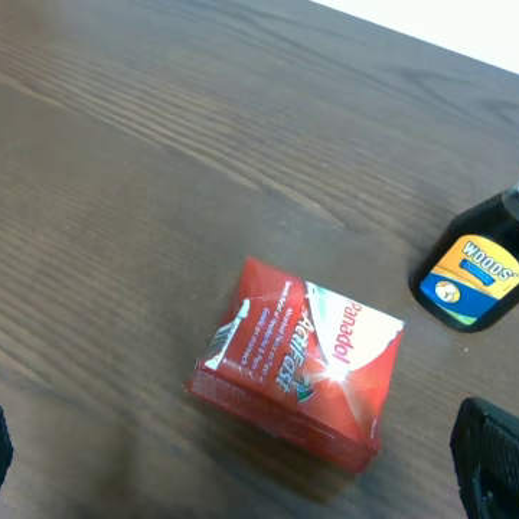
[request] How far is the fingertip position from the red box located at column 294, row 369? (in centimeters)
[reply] 11.3 centimetres
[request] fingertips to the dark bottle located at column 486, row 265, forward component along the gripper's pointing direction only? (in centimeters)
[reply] 13.9 centimetres
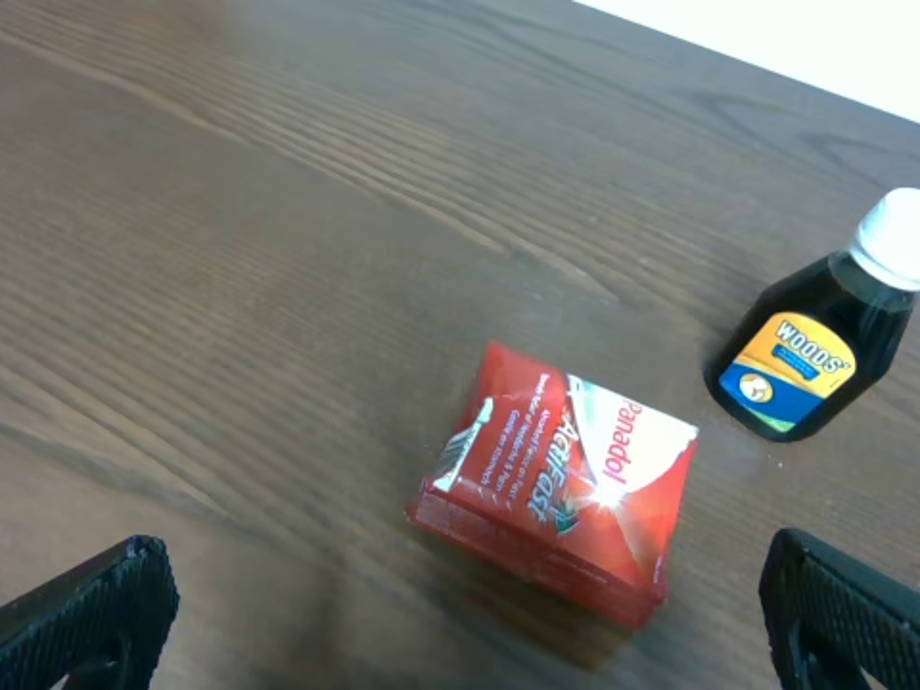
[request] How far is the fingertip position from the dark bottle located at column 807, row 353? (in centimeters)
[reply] 19.6 centimetres
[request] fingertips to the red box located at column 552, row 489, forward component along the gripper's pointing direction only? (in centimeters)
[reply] 9.1 centimetres
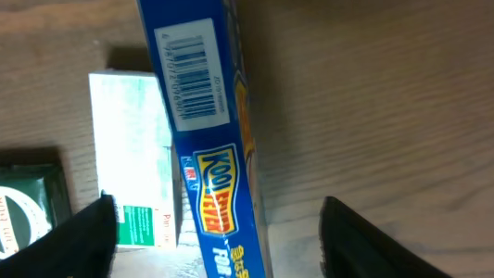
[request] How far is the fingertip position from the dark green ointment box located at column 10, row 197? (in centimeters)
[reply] 16.7 centimetres
